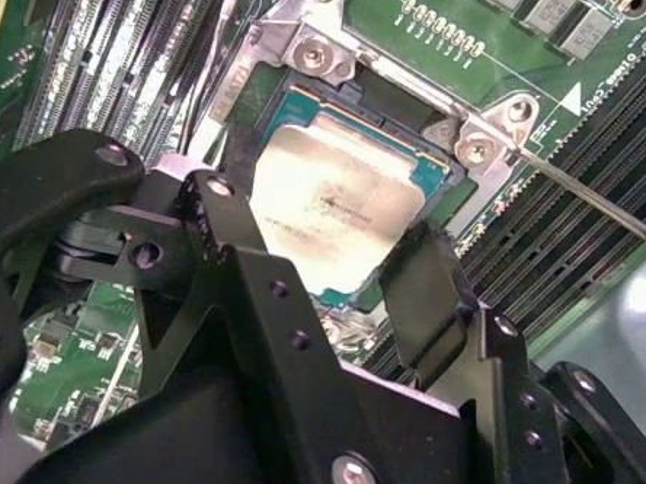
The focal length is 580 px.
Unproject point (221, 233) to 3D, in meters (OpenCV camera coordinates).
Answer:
(-0.017, -0.002, 0.098)

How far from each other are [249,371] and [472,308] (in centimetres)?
6.3

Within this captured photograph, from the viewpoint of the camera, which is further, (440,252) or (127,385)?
(127,385)

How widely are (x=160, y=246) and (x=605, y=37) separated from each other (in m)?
0.11

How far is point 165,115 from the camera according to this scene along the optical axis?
0.459 feet

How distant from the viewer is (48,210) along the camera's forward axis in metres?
0.08

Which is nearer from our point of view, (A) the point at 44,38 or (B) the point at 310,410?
(B) the point at 310,410

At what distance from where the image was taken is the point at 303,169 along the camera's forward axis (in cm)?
14.2

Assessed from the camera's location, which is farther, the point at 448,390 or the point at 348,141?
the point at 348,141

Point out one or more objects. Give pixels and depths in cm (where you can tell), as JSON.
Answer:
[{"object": "cpu", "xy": [339, 205], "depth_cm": 14.9}, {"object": "thin metal lever", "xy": [617, 215]}, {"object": "dark socket", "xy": [312, 63], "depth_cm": 13.0}]

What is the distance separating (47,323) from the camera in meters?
0.18

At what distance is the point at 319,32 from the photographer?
128 millimetres

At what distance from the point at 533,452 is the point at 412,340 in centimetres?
5.1

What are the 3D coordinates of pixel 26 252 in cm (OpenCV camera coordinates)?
(-4.3, 0.1, 8.1)

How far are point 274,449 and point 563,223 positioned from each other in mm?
122

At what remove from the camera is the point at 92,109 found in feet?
0.45

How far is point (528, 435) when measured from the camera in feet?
0.29

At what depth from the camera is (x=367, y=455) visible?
66 mm
